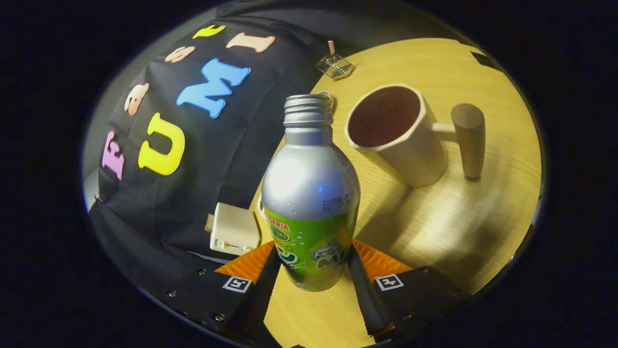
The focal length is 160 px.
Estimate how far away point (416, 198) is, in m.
0.173
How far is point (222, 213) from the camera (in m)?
0.435
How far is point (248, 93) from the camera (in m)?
0.599
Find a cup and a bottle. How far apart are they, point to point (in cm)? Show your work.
Cup: pixel (408, 161), depth ≈ 11.4 cm
Bottle: pixel (310, 185), depth ≈ 8.0 cm
Gap across the image ≈ 8.3 cm
Depth gap = 11.4 - 8.0 = 3.4 cm
Distance = √(gap across the image² + depth gap²) = √(8.3² + 3.4²) = 9.0 cm
